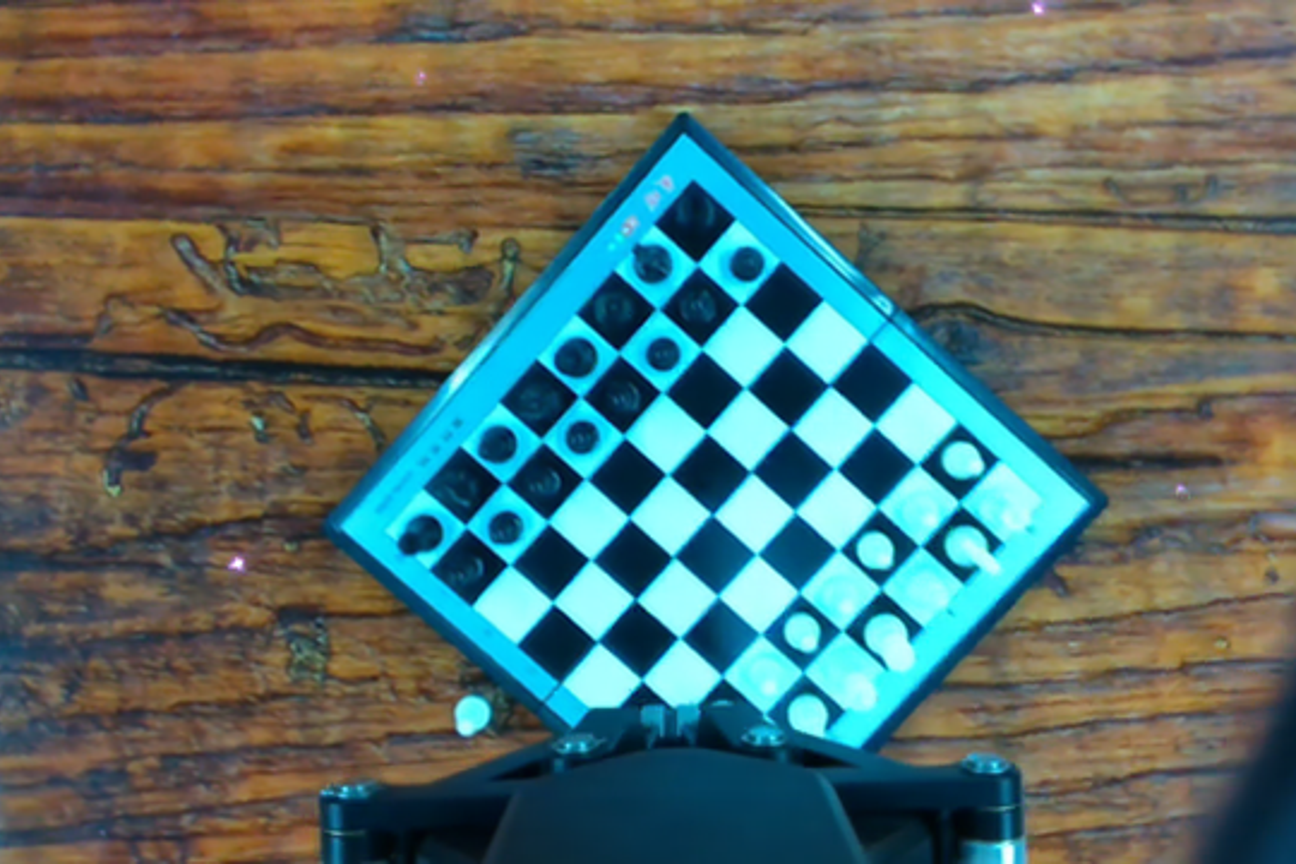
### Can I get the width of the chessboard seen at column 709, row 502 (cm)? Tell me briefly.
Best guess: 21.9cm.

